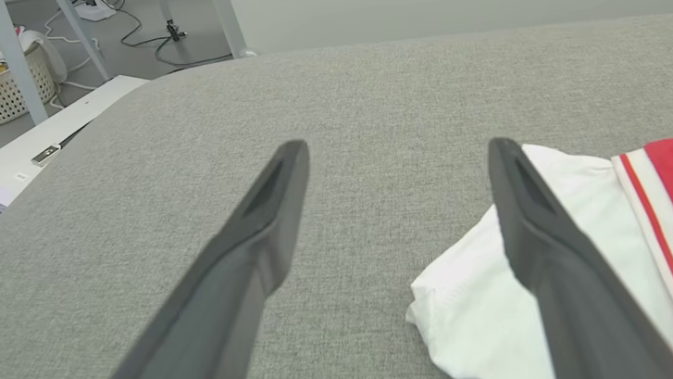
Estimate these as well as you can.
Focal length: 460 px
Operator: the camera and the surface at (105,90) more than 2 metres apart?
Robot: No
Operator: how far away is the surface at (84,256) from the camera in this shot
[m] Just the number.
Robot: 0.266
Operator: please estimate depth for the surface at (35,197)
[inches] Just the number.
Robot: 13.0
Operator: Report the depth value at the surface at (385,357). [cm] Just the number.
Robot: 18.5
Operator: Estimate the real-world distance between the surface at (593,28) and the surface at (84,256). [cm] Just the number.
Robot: 40.1
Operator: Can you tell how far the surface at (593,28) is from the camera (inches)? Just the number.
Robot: 13.6
